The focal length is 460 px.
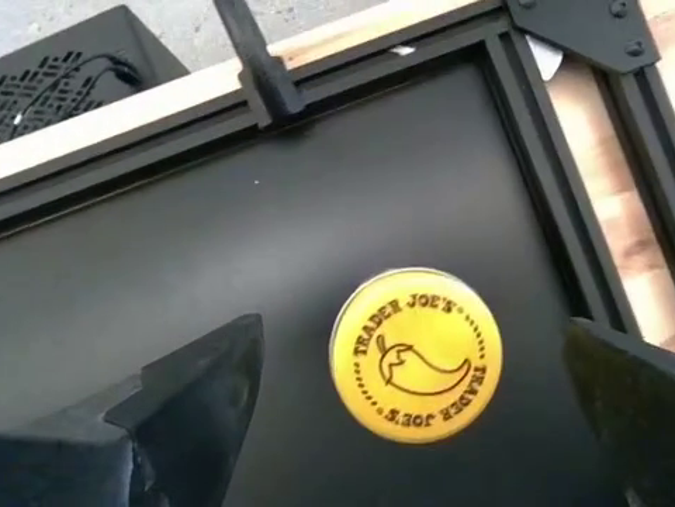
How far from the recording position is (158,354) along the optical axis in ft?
0.81

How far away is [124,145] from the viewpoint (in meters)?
0.23

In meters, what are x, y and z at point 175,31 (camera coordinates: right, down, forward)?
(-0.397, -0.546, 1.151)

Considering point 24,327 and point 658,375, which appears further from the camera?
point 24,327

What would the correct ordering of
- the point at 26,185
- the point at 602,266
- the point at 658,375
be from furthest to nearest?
the point at 26,185 > the point at 602,266 > the point at 658,375

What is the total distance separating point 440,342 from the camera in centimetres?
12.7

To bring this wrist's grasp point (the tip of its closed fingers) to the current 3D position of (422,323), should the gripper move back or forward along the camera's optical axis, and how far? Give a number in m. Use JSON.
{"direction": "forward", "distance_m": 0.020}

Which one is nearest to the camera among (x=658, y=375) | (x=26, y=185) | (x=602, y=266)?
(x=658, y=375)

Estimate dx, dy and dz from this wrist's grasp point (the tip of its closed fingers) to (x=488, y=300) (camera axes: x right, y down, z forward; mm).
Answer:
(61, 6, 127)

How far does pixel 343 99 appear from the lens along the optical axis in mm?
235

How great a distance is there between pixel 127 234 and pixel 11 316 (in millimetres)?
75

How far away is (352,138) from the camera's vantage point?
0.803 ft

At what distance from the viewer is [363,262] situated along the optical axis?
24.2 cm

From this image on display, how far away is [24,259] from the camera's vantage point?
0.837ft

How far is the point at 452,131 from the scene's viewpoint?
24.1 cm

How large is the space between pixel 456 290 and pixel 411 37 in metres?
0.15

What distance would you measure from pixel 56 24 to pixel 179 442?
141.3cm

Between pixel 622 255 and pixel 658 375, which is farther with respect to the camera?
pixel 622 255

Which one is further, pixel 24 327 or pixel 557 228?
pixel 24 327

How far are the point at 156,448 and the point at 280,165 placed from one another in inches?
7.70

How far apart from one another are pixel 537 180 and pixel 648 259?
7.3 cm

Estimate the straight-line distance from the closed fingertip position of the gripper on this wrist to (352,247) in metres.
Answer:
0.14

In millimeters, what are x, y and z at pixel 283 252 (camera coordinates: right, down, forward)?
(-28, 0, 245)

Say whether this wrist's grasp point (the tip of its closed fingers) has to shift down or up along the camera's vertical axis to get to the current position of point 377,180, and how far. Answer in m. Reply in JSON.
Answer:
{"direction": "up", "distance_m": 0.058}

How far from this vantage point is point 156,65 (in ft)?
1.85

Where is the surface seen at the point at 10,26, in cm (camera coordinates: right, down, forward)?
(-80.0, -55.8, 117.9)

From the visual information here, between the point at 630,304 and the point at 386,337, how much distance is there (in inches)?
6.22
